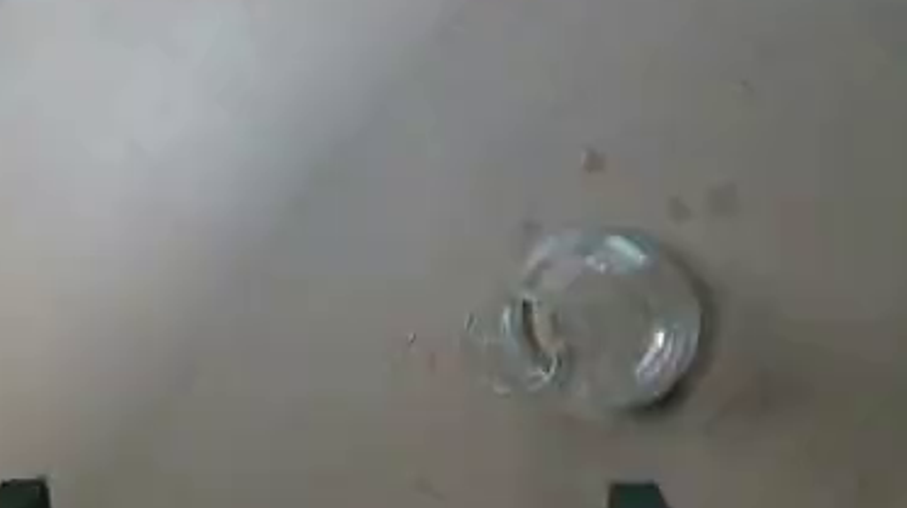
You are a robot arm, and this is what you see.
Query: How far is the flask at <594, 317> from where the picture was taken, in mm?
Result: Maybe 446 mm.
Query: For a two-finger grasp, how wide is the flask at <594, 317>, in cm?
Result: 11.0 cm
